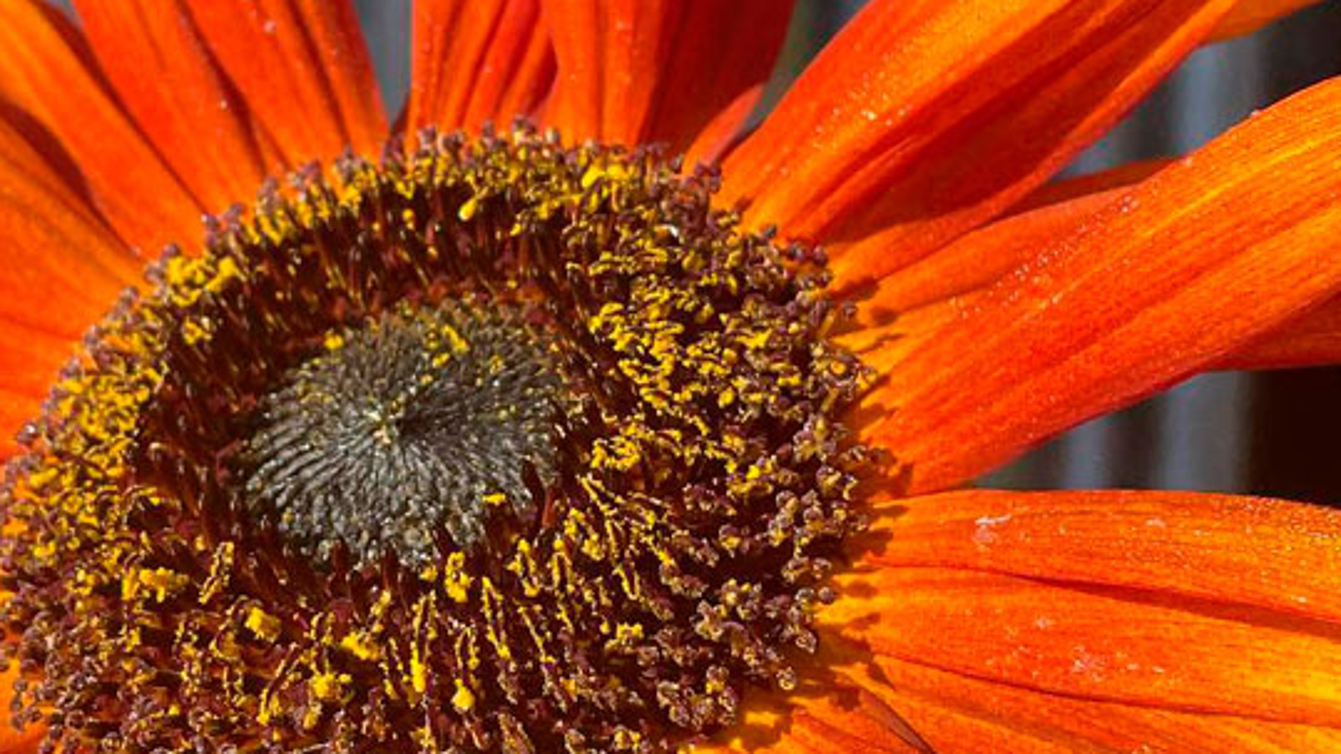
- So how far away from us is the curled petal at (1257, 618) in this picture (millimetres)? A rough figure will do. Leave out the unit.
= 212
